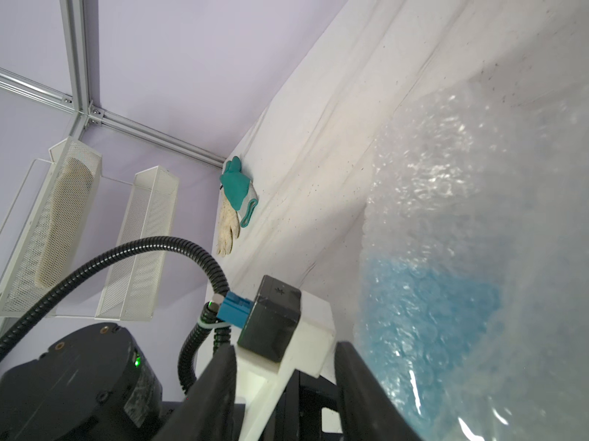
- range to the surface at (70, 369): 12.7 cm.
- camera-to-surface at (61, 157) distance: 46.4 cm.
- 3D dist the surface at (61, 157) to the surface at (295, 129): 46.4 cm.
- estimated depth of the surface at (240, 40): 49.1 cm.
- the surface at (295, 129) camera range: 45.0 cm.
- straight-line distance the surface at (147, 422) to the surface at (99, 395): 4.7 cm.
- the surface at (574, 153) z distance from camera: 15.7 cm.
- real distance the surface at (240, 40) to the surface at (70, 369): 55.1 cm.
